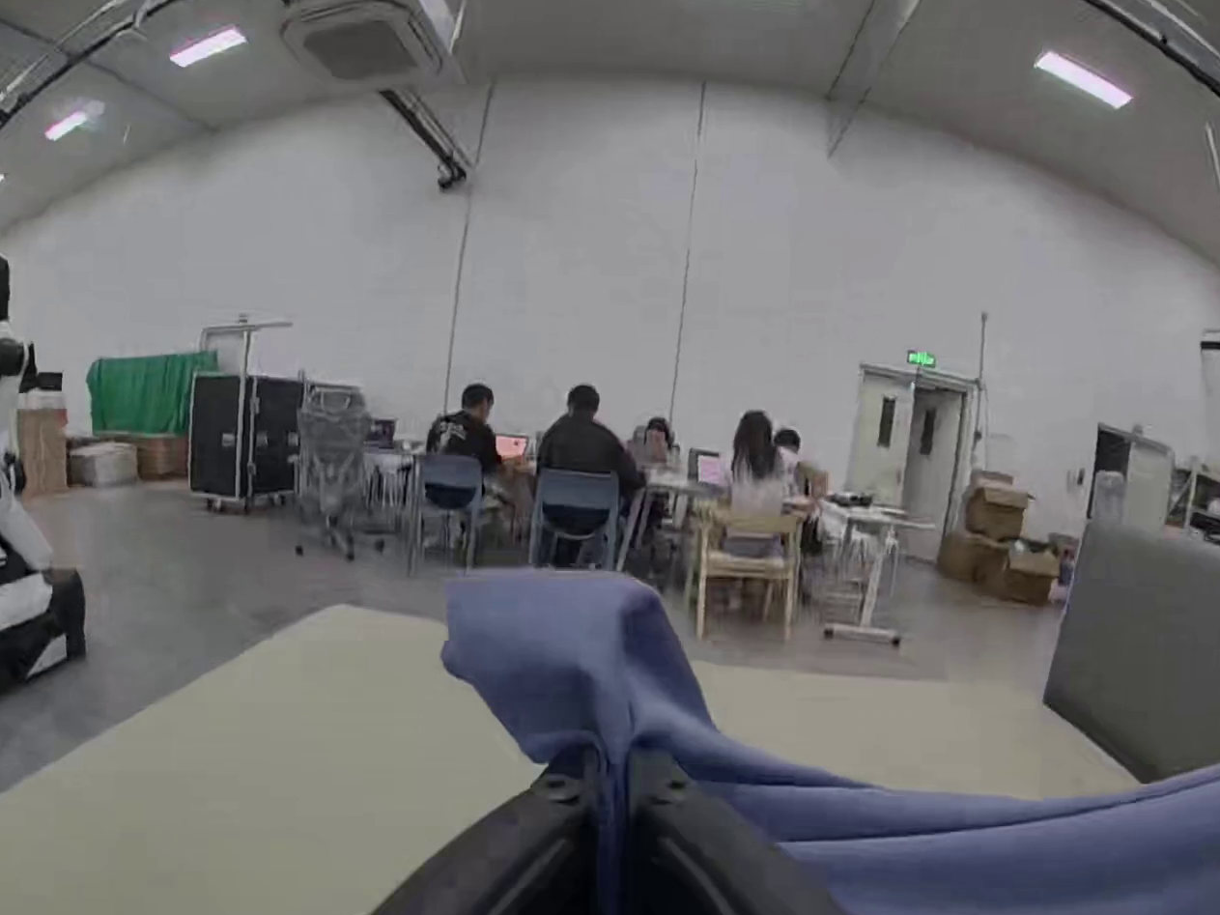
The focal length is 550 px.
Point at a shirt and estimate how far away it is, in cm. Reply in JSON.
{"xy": [575, 442], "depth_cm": 312.3}
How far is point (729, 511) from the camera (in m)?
2.894
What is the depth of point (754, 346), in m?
5.699
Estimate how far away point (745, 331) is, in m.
5.682
